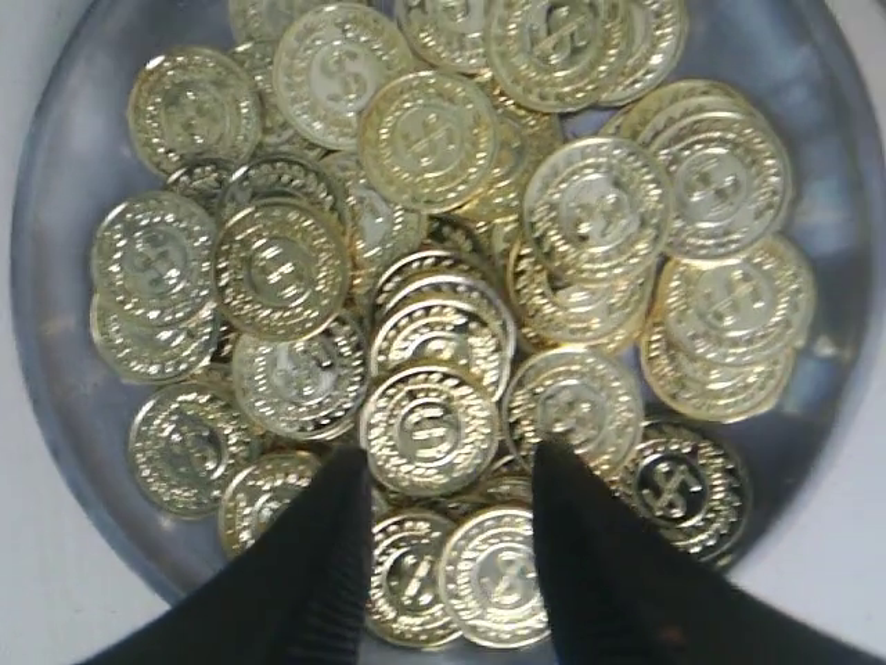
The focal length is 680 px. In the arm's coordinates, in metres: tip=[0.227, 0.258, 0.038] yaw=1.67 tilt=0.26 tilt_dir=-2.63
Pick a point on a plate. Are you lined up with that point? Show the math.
Plate: at (56, 348)
Spot straight below the gripper: (463, 421)
Gap right in the picture ≈ -0.103 m
Gap up in the picture ≈ 0.013 m
Picture right, in the arm's axes = (cos(yaw), sin(yaw)) = (cos(1.67), sin(1.67)) = (-0.099, 0.995)
Picture up, in the arm's axes = (-sin(yaw), cos(yaw)) = (-0.995, -0.099)
Move = gap right * picture right + gap up * picture up = -0.103 * (-0.099, 0.995) + 0.013 * (-0.995, -0.099) = (-0.003, -0.104) m
New position = tip + move = (0.227, 0.258) + (-0.003, -0.104) = (0.224, 0.154) m
Distance to move = sqrt((-0.003)^2 + (-0.104)^2) = 0.104 m
Lined up (within 0.02 m)? 0.104 >= 0.02, so no
